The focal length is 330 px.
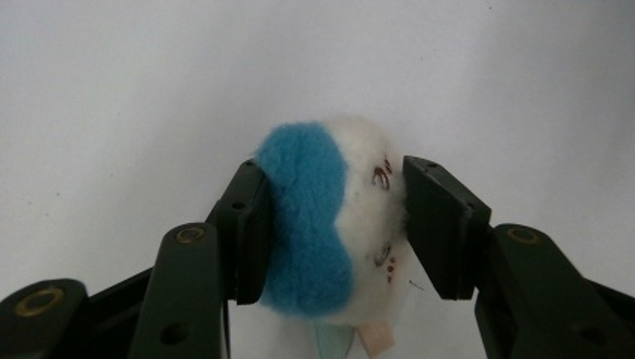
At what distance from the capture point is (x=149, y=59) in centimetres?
12.5

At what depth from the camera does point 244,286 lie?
2.72 inches

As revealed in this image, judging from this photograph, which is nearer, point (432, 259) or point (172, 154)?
point (432, 259)

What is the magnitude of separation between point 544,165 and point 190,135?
0.14 meters

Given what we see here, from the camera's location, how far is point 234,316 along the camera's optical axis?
4.52 inches

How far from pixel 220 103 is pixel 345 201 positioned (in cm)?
7.6

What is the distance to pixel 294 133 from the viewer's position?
0.08 meters

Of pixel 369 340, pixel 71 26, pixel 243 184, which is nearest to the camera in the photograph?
pixel 243 184

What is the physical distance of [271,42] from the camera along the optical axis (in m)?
0.13

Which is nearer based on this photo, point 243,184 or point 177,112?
point 243,184

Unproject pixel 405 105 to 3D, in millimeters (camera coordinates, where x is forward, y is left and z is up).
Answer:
(127, -35, 29)

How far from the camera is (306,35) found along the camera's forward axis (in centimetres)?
12.9

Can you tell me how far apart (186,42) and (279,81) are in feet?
0.13

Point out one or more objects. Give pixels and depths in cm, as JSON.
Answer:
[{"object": "small plush toy", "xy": [330, 225], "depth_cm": 6.8}]

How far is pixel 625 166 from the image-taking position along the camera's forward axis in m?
0.13

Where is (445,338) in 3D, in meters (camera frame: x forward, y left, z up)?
(0.117, -0.047, -0.058)

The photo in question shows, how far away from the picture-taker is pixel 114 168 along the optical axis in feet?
0.39

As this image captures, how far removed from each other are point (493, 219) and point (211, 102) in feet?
0.38
